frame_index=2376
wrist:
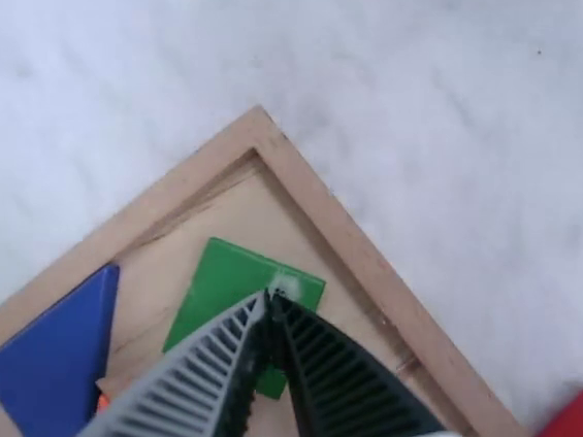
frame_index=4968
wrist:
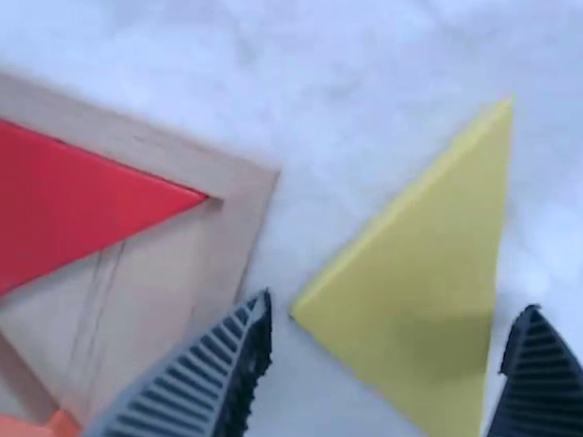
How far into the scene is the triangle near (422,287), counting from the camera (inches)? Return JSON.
{"result_in": 4.4}
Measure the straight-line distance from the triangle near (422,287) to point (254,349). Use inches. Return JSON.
{"result_in": 1.7}
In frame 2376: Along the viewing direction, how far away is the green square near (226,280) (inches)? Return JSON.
{"result_in": 5.2}
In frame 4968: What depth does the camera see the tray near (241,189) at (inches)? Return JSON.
{"result_in": 4.2}
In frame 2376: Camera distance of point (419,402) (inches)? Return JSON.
{"result_in": 3.4}
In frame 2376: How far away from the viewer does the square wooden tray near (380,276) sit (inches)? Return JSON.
{"result_in": 5.1}
